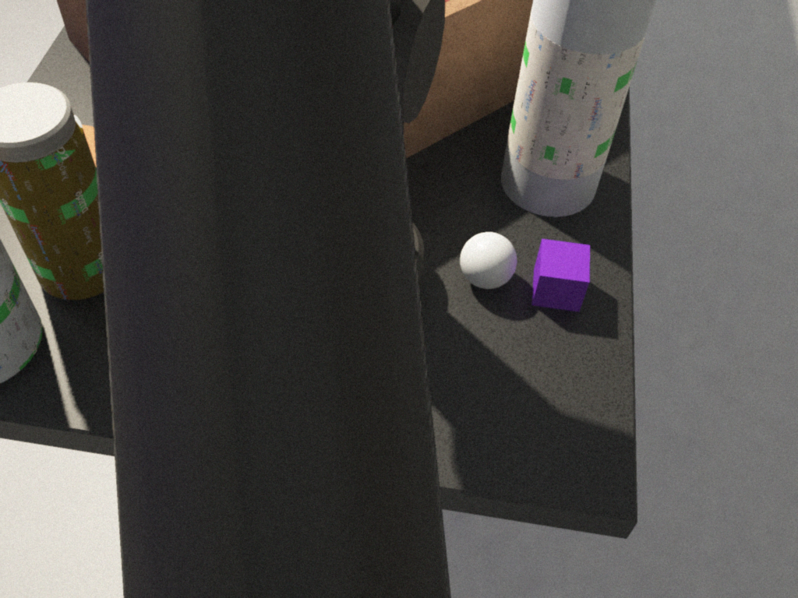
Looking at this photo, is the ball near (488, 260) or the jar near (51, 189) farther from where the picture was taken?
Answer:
ball
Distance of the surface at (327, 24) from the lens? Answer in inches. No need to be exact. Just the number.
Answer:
5
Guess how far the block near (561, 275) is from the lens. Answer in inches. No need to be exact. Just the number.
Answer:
23
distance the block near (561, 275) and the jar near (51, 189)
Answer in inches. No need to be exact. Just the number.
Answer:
13
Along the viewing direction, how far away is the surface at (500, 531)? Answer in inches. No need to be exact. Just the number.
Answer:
49
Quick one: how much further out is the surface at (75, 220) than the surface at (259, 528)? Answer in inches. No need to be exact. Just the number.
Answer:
16
